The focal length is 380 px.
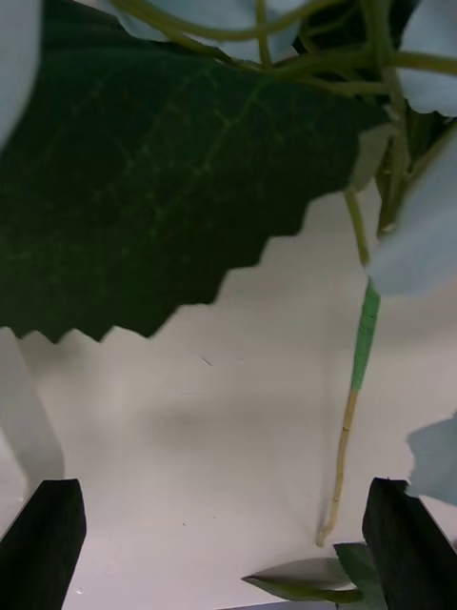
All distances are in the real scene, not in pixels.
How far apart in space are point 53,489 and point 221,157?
0.333 ft

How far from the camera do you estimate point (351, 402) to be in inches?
6.56

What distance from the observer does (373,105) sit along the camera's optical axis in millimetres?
96

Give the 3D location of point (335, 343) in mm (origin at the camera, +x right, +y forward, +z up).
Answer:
(44, 150, -15)

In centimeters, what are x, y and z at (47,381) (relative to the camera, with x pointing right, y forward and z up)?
(-7.3, 15.1, -3.1)

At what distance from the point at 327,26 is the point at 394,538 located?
0.134 metres

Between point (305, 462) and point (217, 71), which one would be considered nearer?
point (217, 71)

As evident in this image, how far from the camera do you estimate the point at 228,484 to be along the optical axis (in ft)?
0.623

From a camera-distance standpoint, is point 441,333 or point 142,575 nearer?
point 441,333

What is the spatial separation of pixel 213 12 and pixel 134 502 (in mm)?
207

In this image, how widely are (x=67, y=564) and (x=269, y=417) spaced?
0.094 m

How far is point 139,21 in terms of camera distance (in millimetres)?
92

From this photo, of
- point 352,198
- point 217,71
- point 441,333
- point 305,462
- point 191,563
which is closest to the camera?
point 217,71

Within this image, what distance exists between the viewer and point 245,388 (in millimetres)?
159

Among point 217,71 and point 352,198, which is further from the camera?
point 352,198

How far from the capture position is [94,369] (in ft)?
0.489

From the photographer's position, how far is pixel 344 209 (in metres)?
0.123

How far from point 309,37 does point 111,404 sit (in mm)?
146

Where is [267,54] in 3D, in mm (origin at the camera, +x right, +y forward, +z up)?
(10, 94, 64)

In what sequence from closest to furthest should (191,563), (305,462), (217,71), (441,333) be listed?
(217,71) < (441,333) < (305,462) < (191,563)

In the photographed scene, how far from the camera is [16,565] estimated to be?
81mm

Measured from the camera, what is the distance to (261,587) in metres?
0.242

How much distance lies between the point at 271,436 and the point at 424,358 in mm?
75
